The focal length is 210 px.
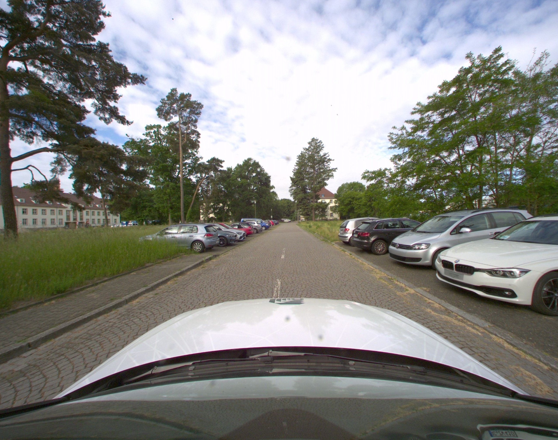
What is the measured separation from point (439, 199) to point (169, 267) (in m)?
15.8

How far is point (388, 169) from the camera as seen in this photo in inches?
544

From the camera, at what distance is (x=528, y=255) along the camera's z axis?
10.7 feet

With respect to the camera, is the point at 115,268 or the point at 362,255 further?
the point at 362,255

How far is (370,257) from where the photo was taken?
8.11m

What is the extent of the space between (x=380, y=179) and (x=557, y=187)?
8.93 metres

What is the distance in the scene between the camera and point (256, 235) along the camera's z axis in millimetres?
22208

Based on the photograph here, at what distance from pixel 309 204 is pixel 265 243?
63.0 m

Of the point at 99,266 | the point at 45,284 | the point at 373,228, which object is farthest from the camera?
the point at 373,228

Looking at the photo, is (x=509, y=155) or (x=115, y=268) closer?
(x=115, y=268)

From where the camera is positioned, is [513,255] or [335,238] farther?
[335,238]

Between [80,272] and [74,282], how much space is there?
0.76m

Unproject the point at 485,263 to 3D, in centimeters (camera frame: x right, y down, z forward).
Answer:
(349, 72, 349)

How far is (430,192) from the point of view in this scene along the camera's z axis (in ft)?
45.7

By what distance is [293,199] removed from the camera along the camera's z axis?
7751cm

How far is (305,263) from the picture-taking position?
23.9 feet

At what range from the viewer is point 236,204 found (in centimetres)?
7322

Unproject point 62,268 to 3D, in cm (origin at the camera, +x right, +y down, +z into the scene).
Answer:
(-513, 114, 514)

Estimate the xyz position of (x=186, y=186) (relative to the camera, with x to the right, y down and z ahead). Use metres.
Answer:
(-25.28, -9.01, 58.83)

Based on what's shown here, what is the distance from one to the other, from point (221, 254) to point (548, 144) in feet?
69.8

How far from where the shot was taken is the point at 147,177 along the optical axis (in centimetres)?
1267

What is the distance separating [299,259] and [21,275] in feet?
23.3

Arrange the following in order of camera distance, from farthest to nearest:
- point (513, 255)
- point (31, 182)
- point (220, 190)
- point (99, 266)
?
1. point (220, 190)
2. point (31, 182)
3. point (99, 266)
4. point (513, 255)
